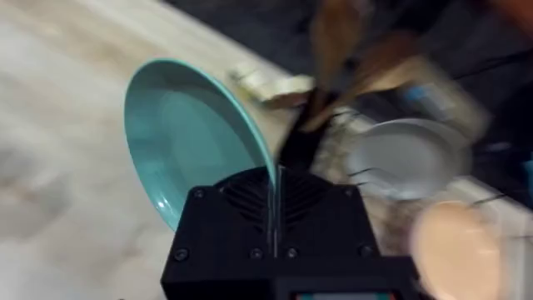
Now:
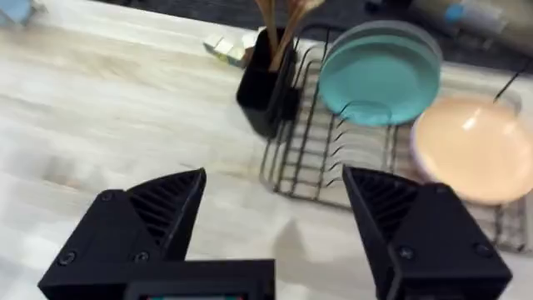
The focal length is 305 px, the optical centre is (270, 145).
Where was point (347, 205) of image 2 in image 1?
hidden
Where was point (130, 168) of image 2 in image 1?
[107, 189]
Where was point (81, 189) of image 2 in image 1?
[33, 200]
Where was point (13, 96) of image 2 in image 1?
out of view
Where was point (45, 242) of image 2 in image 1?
out of view
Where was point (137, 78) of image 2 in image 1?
hidden
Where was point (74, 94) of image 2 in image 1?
[53, 76]
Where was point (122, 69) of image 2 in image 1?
[122, 65]
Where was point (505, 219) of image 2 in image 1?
out of view
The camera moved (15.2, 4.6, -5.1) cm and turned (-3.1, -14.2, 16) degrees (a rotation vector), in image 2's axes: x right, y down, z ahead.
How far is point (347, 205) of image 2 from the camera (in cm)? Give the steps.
In image 1: hidden, so can't triangulate
Depth: about 49.3 cm
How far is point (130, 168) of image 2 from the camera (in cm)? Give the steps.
In image 1: (107, 189)
Lens distortion: small
Without the rotation = (107, 189) rotated by (3.1, 14.2, -16) degrees = (208, 198)
Disparity in x = 208 - 130 = 78 px
Pixels from centre = 208 - 270 = -62 px
Depth = (focal length * move right - pixels from centre * move ahead) / disparity = (305 * 15.2 - (-62) * (-5.1)) / 78 = (4636 - 316.2) / 78 = 4319.8 / 78 = 55.4 cm
